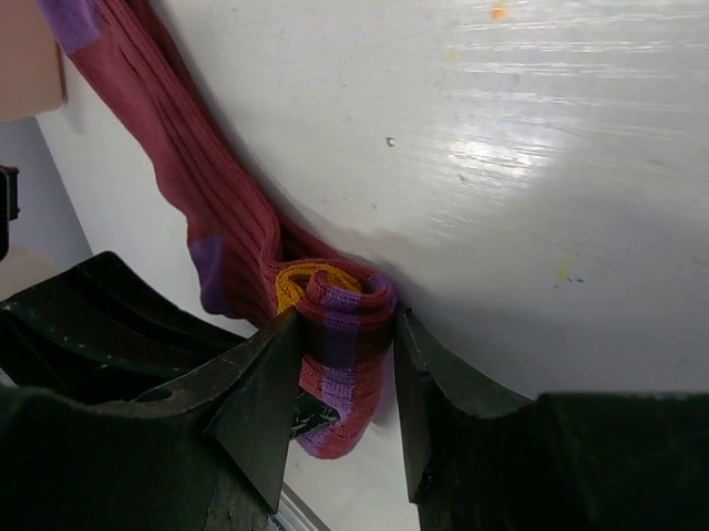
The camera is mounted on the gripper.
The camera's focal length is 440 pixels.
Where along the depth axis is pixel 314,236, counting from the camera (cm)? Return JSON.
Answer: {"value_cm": 16.9}
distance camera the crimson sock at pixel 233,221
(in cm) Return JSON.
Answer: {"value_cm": 18.5}
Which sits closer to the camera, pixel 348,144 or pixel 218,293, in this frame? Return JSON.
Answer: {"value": "pixel 348,144"}
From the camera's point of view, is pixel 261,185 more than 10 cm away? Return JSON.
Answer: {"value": true}
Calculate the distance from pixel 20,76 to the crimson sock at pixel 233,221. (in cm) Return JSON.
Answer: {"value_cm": 23.8}
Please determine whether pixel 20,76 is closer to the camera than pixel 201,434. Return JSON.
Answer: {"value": false}
